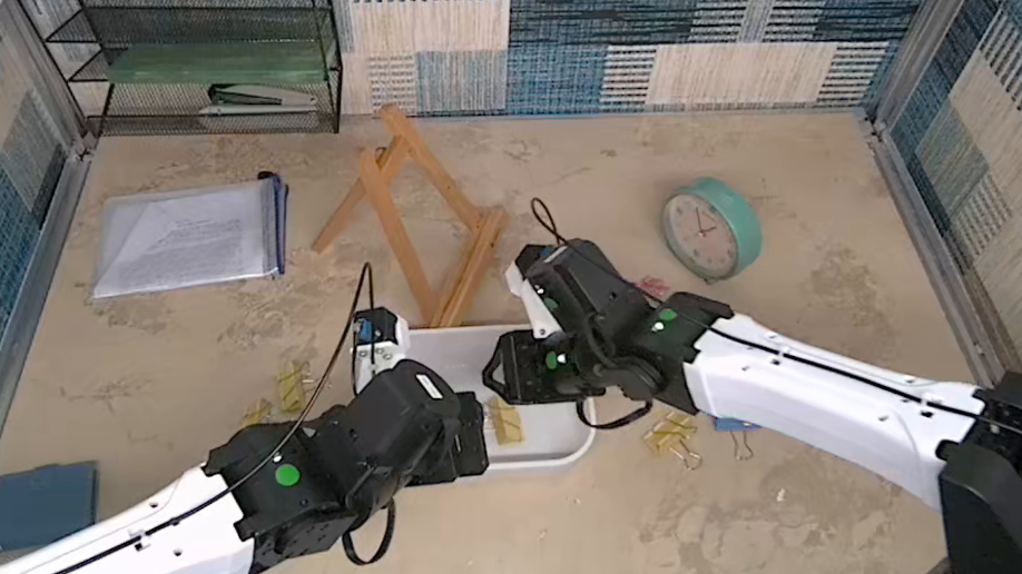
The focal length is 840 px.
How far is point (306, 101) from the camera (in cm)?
110.7
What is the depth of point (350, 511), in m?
0.559
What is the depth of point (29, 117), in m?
1.148
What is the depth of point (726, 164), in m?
1.188
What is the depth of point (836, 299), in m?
1.036
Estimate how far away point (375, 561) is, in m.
0.633
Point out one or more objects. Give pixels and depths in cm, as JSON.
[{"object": "black mesh shelf rack", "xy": [138, 55], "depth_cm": 111.6}, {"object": "wooden easel stand", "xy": [375, 166], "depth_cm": 87.4}, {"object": "black stapler on shelf", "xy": [225, 99], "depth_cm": 113.1}]
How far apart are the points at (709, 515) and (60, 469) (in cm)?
68.8
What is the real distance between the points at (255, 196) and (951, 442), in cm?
87.2
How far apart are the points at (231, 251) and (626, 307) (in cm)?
58.2
